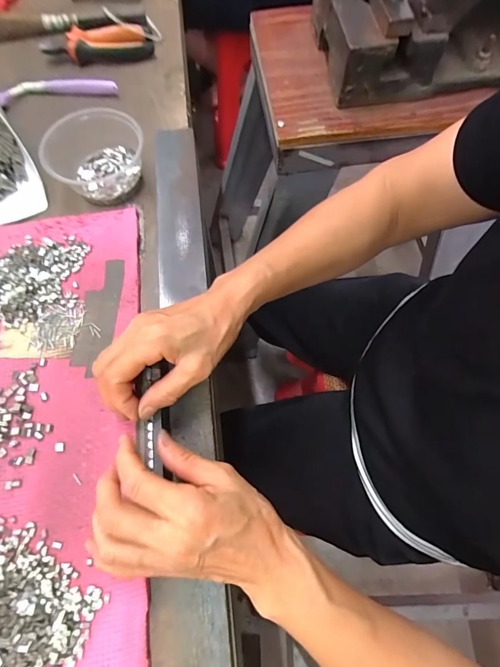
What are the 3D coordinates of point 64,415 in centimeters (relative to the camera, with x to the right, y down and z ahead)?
(-16.4, 7.3, 31.3)

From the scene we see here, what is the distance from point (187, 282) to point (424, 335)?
0.799 ft

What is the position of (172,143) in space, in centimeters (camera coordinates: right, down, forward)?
(-9.5, -23.1, 43.1)

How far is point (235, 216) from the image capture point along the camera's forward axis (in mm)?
1091

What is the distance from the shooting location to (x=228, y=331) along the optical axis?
28.3 centimetres

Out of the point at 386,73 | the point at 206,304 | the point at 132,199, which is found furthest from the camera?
the point at 386,73

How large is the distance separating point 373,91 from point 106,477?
574 mm

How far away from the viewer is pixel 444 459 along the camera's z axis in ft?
0.925

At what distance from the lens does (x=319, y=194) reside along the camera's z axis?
1.960 ft

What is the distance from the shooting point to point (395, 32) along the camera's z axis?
0.437m

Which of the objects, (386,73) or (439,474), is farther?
(386,73)

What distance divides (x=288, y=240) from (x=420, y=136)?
348 millimetres

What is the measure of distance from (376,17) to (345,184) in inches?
8.06

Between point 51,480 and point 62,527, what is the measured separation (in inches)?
1.48

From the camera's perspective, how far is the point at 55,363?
33.1 centimetres

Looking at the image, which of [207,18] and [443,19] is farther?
[207,18]

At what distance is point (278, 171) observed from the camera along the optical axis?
544 mm

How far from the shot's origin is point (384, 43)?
44.2 cm

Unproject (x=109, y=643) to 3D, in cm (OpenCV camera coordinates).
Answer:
(-10.1, 22.4, 25.5)

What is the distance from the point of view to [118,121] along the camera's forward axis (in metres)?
0.394

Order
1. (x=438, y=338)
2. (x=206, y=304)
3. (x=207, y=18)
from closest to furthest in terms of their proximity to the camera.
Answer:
1. (x=206, y=304)
2. (x=438, y=338)
3. (x=207, y=18)

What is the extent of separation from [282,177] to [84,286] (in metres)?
0.355

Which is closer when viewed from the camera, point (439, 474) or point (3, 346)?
point (439, 474)
